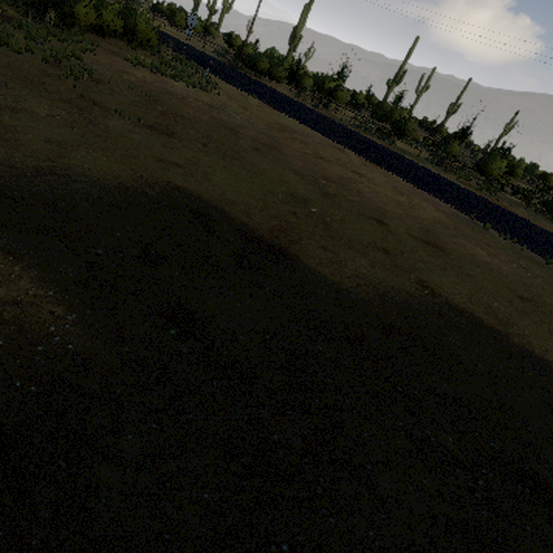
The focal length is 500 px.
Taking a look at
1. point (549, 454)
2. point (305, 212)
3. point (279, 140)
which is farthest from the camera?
point (279, 140)

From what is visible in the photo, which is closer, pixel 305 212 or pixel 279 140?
pixel 305 212

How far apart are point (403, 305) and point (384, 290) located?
522 mm

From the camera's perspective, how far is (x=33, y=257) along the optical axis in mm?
6013

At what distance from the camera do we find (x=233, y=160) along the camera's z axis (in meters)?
15.4

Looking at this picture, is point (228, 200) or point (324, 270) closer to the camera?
point (324, 270)

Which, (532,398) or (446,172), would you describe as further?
(446,172)

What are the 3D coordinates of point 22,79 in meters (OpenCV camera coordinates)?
(-7.44, -5.69, 14.20)

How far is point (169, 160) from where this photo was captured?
12812mm

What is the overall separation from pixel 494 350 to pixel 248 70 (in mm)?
38414

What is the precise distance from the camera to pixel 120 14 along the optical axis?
27.5 meters

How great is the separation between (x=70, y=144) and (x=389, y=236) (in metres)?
8.70

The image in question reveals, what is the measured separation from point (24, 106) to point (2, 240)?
750cm

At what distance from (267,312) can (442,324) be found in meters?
4.22

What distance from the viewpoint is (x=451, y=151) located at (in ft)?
148

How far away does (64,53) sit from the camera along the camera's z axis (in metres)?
18.7

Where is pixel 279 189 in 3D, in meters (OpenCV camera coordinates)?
(-0.04, -2.36, 14.56)

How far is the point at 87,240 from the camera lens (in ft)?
23.5

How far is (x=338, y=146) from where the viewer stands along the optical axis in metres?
25.6

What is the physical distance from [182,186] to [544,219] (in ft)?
86.6

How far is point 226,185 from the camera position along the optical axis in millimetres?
12821

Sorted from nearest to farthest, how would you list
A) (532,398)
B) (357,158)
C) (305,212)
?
(532,398) → (305,212) → (357,158)

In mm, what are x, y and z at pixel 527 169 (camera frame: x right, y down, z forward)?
(29661, -12366, 68437)
